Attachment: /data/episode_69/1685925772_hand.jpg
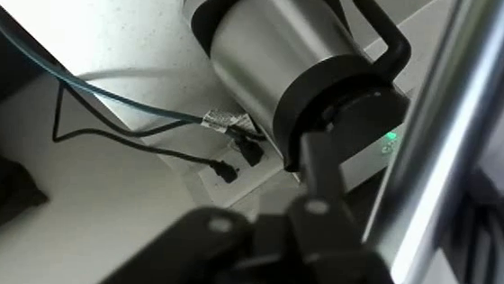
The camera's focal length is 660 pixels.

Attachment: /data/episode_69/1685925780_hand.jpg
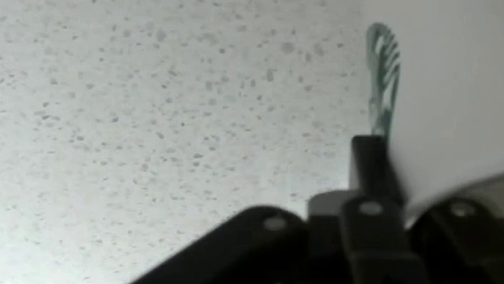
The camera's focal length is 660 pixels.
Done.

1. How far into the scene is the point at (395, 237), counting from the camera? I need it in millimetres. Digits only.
115
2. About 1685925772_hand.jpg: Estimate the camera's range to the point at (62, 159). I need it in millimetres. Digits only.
1092
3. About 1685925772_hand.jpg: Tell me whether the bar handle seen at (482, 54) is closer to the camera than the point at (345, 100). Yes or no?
Yes
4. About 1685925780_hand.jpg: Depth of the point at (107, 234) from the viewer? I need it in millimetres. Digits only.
391
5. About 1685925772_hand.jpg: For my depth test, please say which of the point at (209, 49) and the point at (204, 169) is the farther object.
point at (204, 169)
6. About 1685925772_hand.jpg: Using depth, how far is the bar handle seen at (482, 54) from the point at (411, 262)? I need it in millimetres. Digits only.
57
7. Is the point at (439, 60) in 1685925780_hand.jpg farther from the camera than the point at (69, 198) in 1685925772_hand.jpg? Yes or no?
No
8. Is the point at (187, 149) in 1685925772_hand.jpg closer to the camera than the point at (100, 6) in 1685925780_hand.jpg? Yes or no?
No
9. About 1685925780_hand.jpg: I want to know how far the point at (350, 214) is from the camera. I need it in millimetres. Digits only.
125
